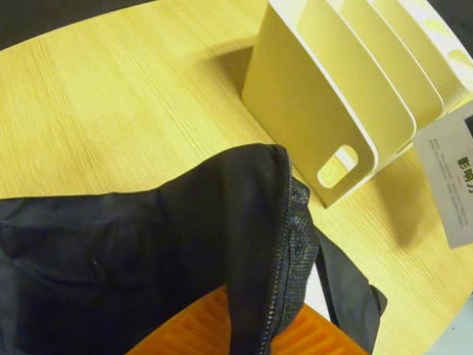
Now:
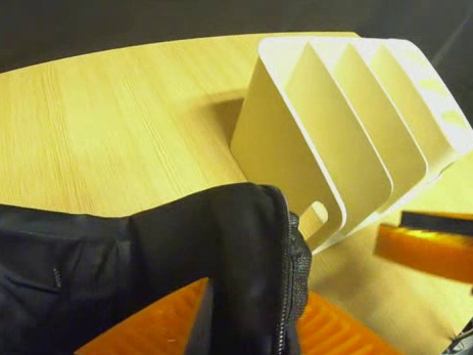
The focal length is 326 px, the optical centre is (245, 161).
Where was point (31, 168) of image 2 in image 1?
[39, 147]
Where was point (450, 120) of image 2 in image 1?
[456, 58]
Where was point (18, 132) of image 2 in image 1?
[18, 114]
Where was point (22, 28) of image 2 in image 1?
[6, 5]
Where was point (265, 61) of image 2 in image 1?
[276, 8]
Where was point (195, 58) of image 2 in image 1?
[189, 14]
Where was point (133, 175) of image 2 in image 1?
[149, 139]
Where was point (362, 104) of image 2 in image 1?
[372, 48]
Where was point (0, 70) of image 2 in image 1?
out of view
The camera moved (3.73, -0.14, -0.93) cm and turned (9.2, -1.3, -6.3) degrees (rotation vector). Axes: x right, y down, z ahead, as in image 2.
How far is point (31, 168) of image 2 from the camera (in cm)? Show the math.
Same point in image 1: (39, 147)
Lens distortion: too large to triangulate
Depth by eye: about 39.1 cm
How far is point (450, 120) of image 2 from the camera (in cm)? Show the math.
Same point in image 1: (456, 58)
Lens distortion: too large to triangulate
Depth by eye: about 48.0 cm
